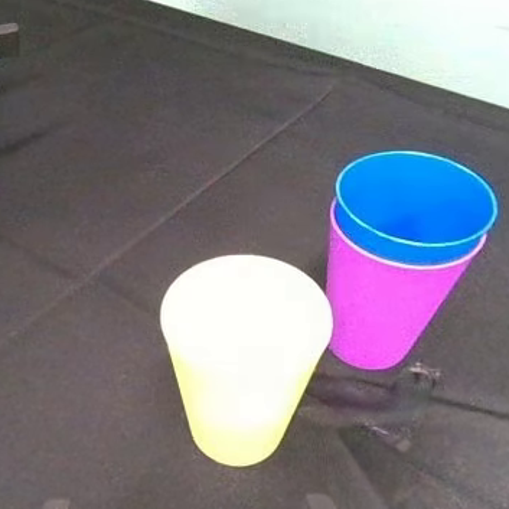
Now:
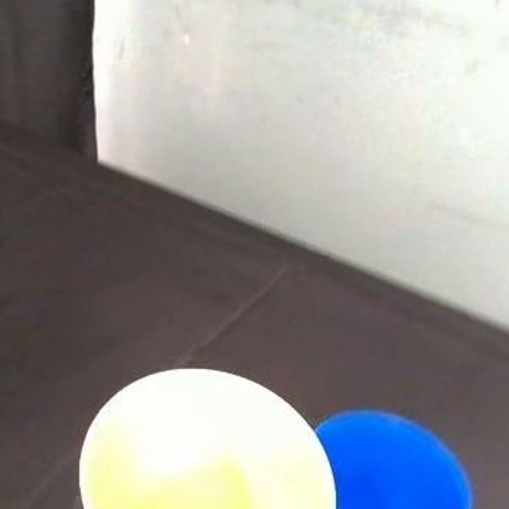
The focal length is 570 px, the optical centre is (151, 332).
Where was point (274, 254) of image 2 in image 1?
[323, 72]
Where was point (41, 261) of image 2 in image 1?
[89, 90]
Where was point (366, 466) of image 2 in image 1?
[401, 212]
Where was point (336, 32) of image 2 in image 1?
out of view
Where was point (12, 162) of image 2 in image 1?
[55, 4]
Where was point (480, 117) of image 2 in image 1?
out of view
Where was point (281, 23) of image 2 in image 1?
out of view
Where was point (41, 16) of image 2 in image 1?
out of view
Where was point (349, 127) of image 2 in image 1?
out of view
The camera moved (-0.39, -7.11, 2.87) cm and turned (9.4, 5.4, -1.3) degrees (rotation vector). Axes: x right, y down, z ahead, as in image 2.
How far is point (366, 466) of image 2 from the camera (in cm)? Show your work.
Same point in image 1: (401, 212)
Lens distortion: small
Without the rotation = (401, 212) rotated by (-9.4, -5.4, 1.3) degrees = (337, 315)
Disparity in y = 315 - 466 = -151 px
Pixels from centre = 315 - 332 = -17 px
Depth = (focal length * move down - pixels from centre * move ahead) / disparity = (570 * (-7.11) - (-17) * 2.87) / (-151) = (-4052.7 - (-48.79)) / (-151) = -4003.91 / (-151) = 26.5 cm
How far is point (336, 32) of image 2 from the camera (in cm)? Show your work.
Same point in image 1: out of view, so can't triangulate
Depth: about 66.9 cm
